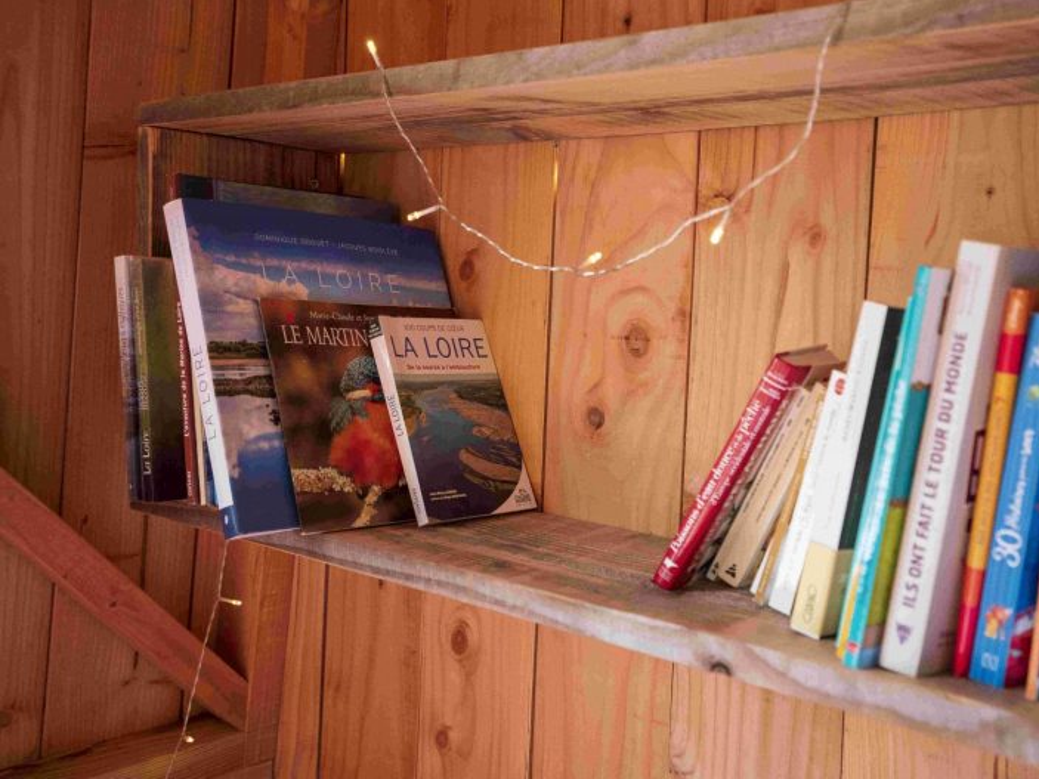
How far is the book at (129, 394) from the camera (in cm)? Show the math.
Edge pixels: (123, 255), (131, 500)
True size ≈ 25.6 cm
Size in pixels = √((131 − 123)² + (500 − 255)²) = 245 px
Focal length ≈ 1040 px
Depth = focal length × true size ÷ size in pixels = 1040 × 25.6 ÷ 245 = 108.7 cm
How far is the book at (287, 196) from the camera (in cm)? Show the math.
Edge pixels: (172, 184), (400, 211)
True size ≈ 25.5 cm
Size in pixels = √((400 − 172)² + (211 − 184)²) = 230 px
Depth = focal length × true size ÷ size in pixels = 1040 × 25.5 ÷ 230 = 115.3 cm
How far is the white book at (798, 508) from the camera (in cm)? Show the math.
Edge pixels: (835, 370), (770, 608)
True size ≈ 18.0 cm
Size in pixels = √((835 − 770)² + (608 − 370)²) = 247 px
Depth = focal length × true size ÷ size in pixels = 1040 × 18.0 ÷ 247 = 75.8 cm
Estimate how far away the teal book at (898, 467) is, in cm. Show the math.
Edge pixels: (934, 268), (853, 668)
True size ≈ 25.8 cm
Size in pixels = √((934 − 853)² + (668 − 268)²) = 408 px
Depth = focal length × true size ÷ size in pixels = 1040 × 25.8 ÷ 408 = 65.8 cm
